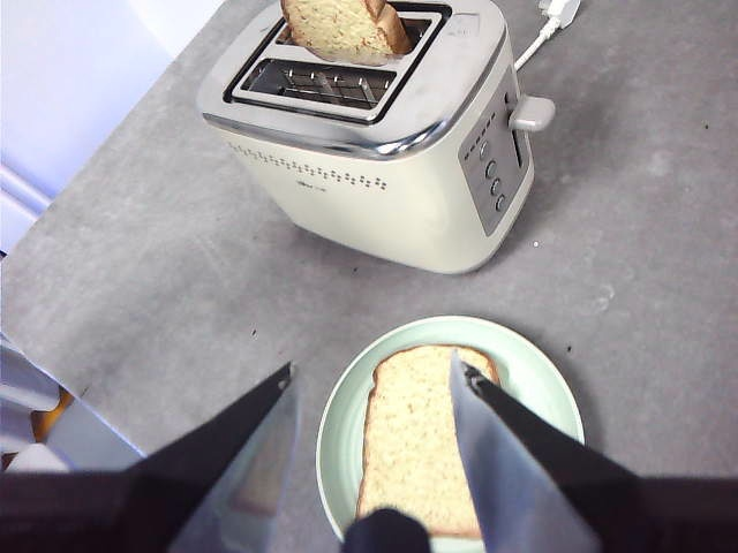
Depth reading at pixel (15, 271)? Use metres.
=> I'd estimate 0.727 m.
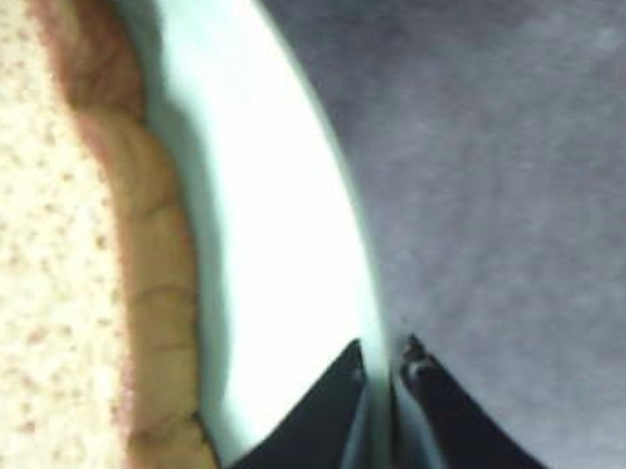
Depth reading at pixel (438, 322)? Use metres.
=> I'd estimate 0.261 m.
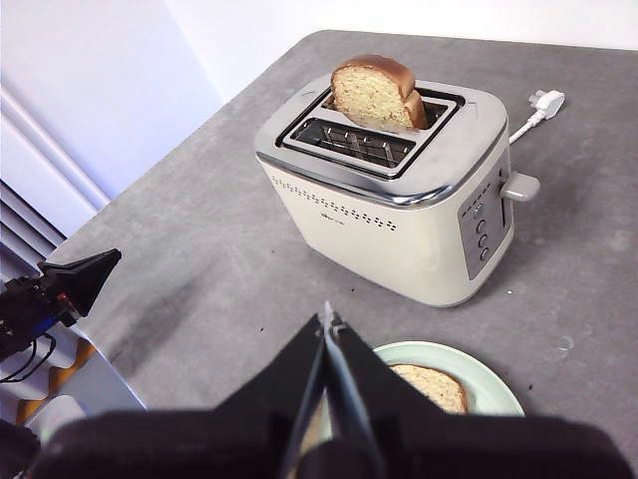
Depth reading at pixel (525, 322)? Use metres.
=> I'd estimate 0.450 m.
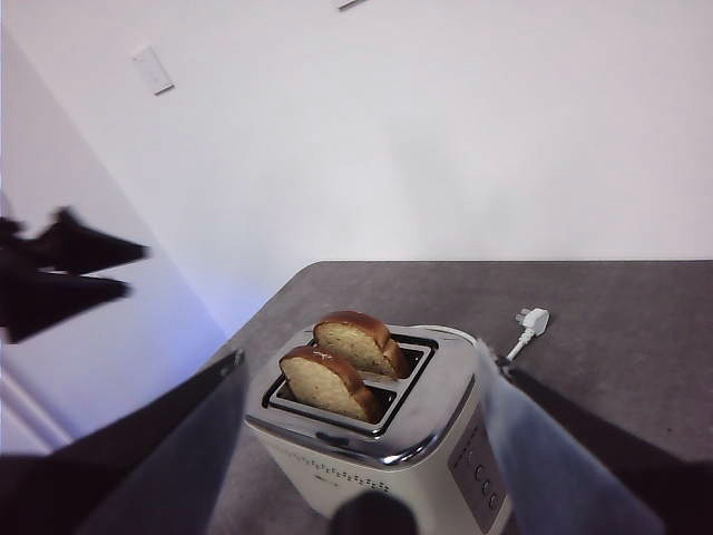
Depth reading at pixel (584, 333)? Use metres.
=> I'd estimate 0.663 m.
